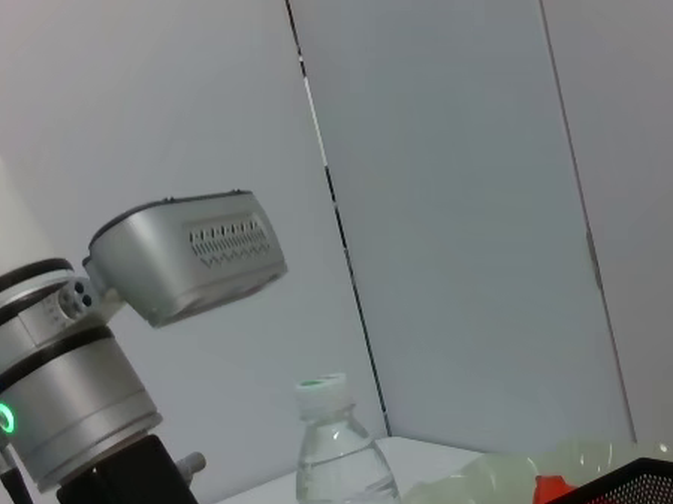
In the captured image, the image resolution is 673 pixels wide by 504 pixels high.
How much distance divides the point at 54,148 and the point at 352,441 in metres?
0.548

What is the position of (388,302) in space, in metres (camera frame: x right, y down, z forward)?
(0.058, 0.057, 1.014)

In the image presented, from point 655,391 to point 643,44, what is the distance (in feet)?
0.863

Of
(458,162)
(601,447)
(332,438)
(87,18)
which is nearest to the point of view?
(332,438)

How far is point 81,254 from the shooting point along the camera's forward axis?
933 mm

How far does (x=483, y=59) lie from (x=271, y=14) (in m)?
0.348

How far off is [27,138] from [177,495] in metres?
0.594

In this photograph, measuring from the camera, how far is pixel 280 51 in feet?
3.430

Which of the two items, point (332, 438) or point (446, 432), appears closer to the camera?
point (332, 438)

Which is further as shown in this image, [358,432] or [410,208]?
[410,208]

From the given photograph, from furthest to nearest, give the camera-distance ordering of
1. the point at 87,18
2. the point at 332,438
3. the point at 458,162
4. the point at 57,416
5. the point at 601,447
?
the point at 87,18 > the point at 458,162 > the point at 601,447 > the point at 332,438 > the point at 57,416

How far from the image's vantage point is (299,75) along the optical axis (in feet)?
3.460

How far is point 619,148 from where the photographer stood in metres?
0.667

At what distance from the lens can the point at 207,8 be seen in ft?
3.311

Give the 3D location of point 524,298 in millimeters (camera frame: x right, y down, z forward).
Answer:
(168, 42, 803)

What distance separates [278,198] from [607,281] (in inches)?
17.24

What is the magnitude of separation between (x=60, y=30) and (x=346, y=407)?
59.7 centimetres

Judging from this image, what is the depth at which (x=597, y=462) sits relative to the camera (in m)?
0.675

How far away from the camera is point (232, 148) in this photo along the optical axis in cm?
101.1

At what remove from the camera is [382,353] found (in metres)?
1.051

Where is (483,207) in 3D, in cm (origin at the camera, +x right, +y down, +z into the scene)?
(13.5, -4.1, 82.4)

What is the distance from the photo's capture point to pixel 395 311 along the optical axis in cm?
100.2

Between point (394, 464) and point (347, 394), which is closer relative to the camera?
point (347, 394)
